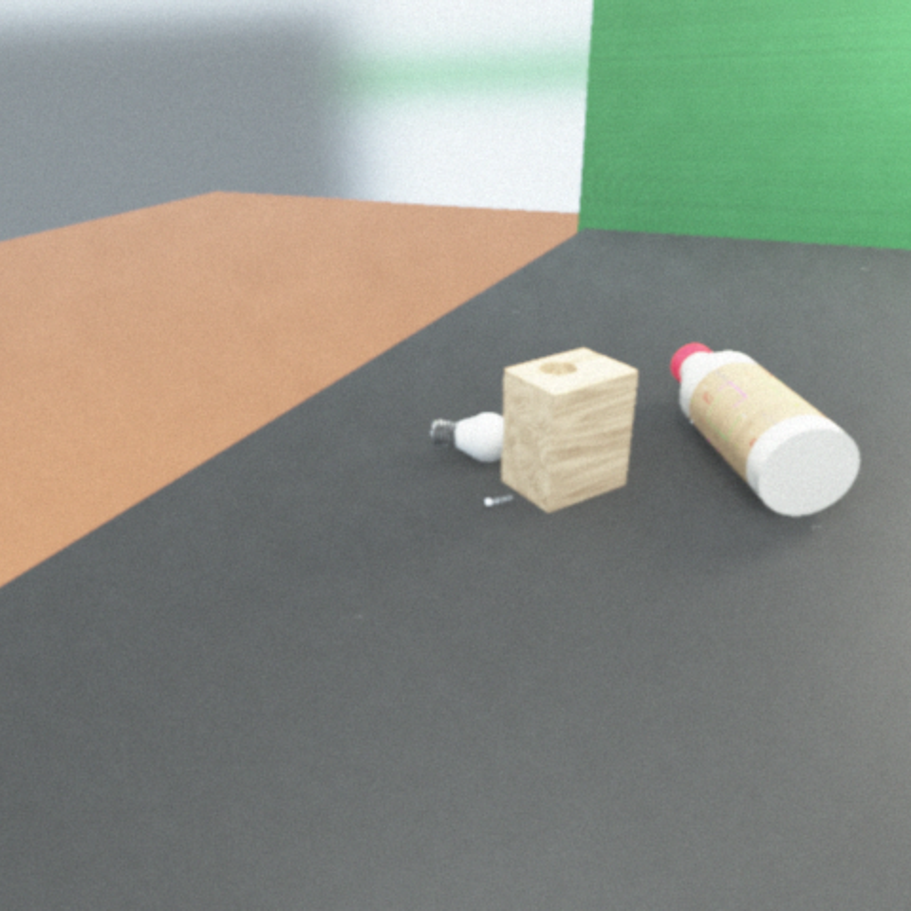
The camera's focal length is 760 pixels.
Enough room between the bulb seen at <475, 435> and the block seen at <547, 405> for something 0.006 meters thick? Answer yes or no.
yes
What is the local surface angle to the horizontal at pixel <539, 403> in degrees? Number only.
90
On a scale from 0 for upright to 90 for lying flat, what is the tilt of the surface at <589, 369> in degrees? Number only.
90
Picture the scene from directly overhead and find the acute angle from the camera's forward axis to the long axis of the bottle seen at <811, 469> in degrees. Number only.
6
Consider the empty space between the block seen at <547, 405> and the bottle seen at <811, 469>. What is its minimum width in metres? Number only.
0.057
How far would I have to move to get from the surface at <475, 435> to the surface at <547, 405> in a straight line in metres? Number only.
0.077
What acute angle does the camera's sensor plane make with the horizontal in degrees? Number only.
62
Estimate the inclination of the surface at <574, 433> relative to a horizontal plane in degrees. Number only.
90
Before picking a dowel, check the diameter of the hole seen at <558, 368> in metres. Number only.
0.023
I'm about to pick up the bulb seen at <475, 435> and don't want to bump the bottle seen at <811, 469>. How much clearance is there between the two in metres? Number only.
0.121
